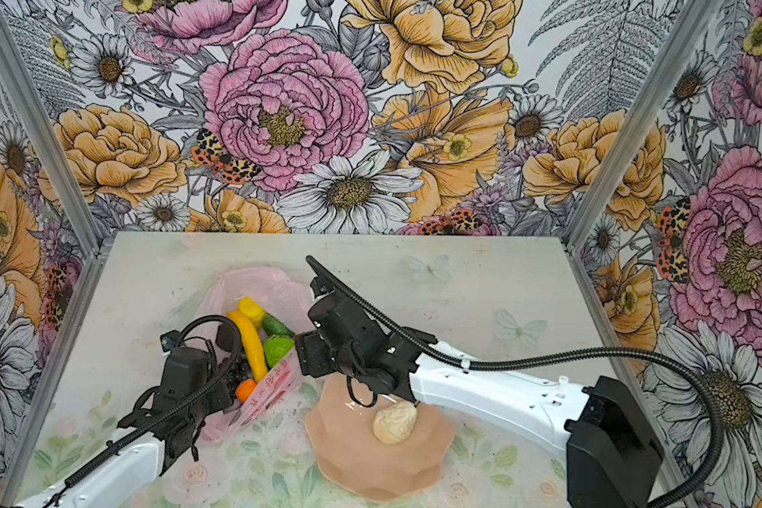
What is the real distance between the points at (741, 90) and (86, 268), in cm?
134.3
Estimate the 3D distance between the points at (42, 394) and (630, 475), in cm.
101.6
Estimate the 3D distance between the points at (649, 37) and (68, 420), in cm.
127.3
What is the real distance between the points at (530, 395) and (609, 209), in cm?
82.8
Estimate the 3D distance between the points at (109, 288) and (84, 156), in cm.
29.4
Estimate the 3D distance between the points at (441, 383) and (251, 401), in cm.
42.4
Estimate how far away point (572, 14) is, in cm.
88.2
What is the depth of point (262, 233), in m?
1.263
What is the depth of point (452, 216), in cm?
123.8
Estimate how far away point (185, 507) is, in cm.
84.0
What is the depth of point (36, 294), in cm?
104.0
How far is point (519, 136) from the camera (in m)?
1.063
